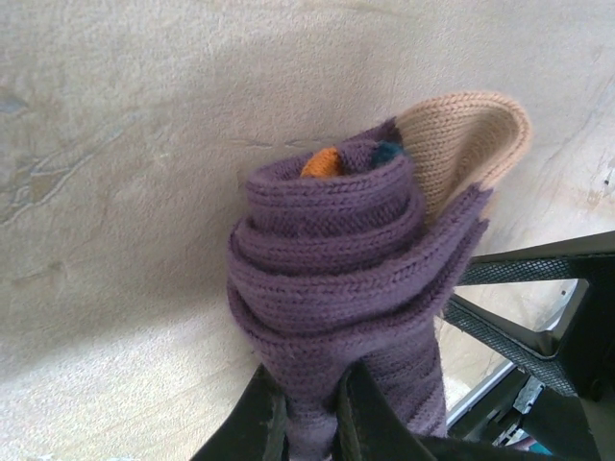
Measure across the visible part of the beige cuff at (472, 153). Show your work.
True span ≈ 2.1 cm
Edge pixels: (452, 94), (484, 188)
Apparent span = √((484 - 452)² + (188 - 94)²) = 99 px
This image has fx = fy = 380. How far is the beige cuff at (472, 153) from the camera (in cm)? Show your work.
Depth = focal length × true span / apparent span = 380 × 2.1 / 99 = 8.1 cm
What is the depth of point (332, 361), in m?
0.064
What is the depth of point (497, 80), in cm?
13.5
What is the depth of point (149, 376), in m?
0.101
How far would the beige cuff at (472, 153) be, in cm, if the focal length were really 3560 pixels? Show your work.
Depth = focal length × true span / apparent span = 3560 × 2.1 / 99 = 75.5 cm
